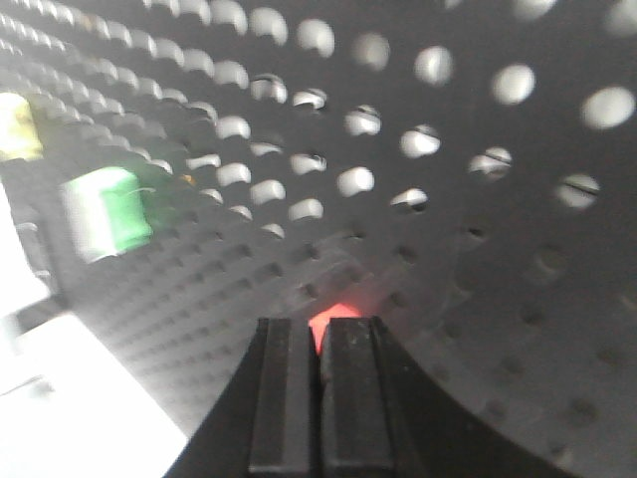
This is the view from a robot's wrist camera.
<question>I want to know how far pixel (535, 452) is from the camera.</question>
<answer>Approximately 13.4 cm.</answer>
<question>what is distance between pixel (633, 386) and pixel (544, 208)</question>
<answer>Approximately 4.5 cm.</answer>
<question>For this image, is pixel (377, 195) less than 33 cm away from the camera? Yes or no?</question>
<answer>Yes.</answer>
